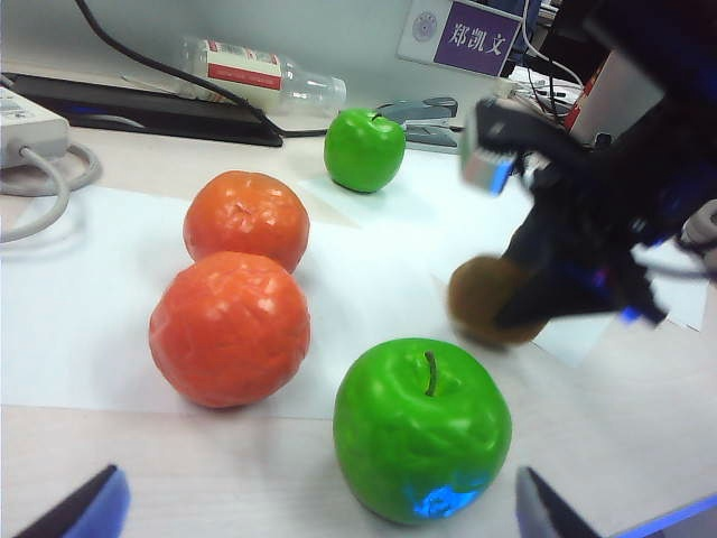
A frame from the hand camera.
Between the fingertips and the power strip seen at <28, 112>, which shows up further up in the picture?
The power strip seen at <28, 112> is further up in the picture.
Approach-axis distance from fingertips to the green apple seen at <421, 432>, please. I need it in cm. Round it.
Along the tool axis, the green apple seen at <421, 432> sits beyond the tool tip by 8 centimeters.
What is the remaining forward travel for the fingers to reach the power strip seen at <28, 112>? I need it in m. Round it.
To be level with the power strip seen at <28, 112>, the gripper must still advance 0.31 meters.
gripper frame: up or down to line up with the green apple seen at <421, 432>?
For pointing at the green apple seen at <421, 432>, the required vertical shift in the end effector's frame is down.
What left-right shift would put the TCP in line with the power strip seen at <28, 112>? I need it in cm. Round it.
The lateral offset of the power strip seen at <28, 112> from the gripper fingertips is 24 centimeters to the left.
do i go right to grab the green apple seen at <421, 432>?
yep
